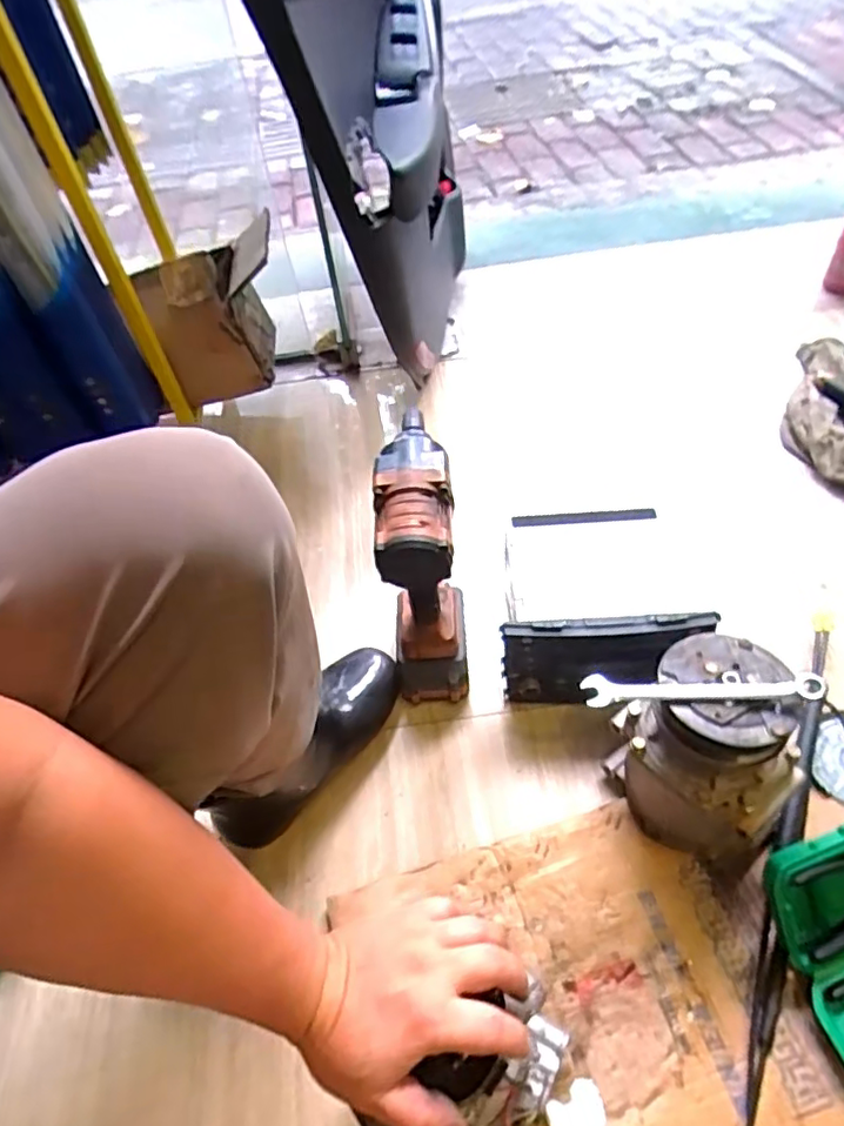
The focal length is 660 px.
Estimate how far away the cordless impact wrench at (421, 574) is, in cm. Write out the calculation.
Opposite edges: (408, 408), (434, 701)
True size parallel to the image plane ≈ 30.6 cm
Apparent size = √((434 - 408)² + (701 - 408)²) = 294 px
Depth = focal length · true size / apparent size = 660 · 30.6 / 294 = 68.7 cm
